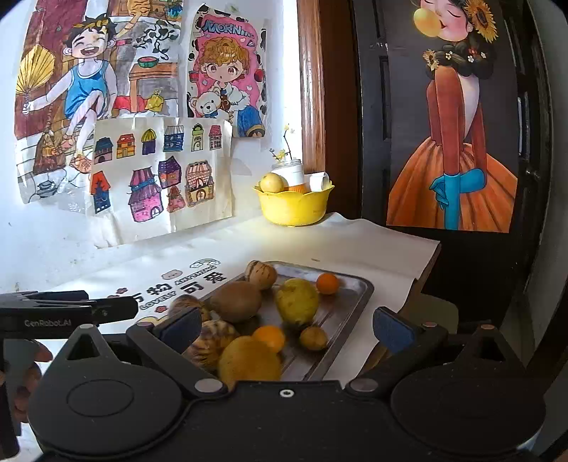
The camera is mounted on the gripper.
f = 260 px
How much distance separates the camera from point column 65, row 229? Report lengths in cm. ~37 cm
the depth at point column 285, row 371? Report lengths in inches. ~9 in
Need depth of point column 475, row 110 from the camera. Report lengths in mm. ~697 mm
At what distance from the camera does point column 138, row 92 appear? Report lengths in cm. ~41 cm
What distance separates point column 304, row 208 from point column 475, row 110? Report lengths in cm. ~78 cm
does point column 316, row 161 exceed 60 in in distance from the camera No
